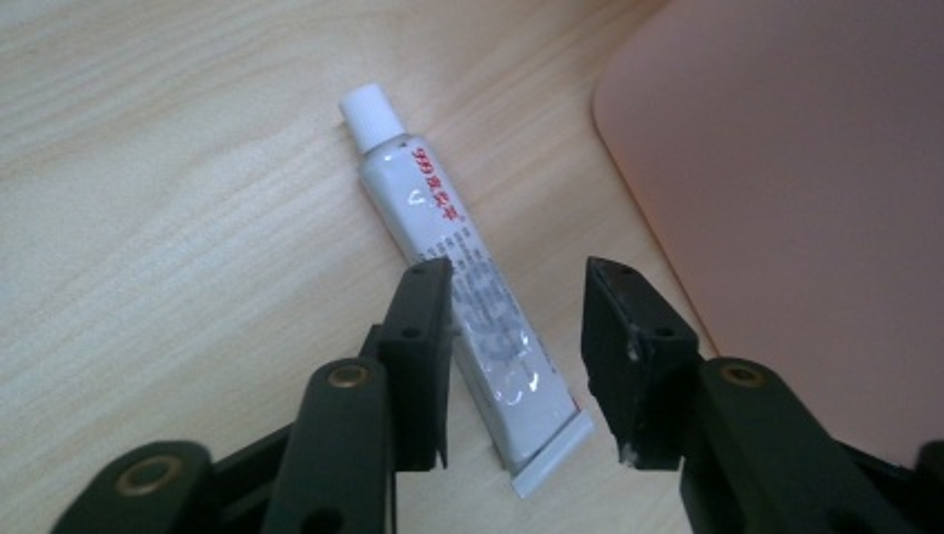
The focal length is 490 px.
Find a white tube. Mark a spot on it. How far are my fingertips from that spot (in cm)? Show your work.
Where the fingertips would meet: pixel (513, 299), depth ≈ 11.4 cm
White tube: pixel (539, 426), depth ≈ 15.2 cm
Forward = object depth - fingertip depth = 15.2 - 11.4 = 3.8 cm
Right of the fingertips ≈ 1.2 cm
Down from the fingertips ≈ 4.2 cm
Distance = √(forward² + right² + down²) = √(3.8² + 1.2² + 4.2²) = 5.8 cm
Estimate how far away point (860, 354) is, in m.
0.121
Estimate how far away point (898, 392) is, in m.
0.117
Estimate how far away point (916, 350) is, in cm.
10.7
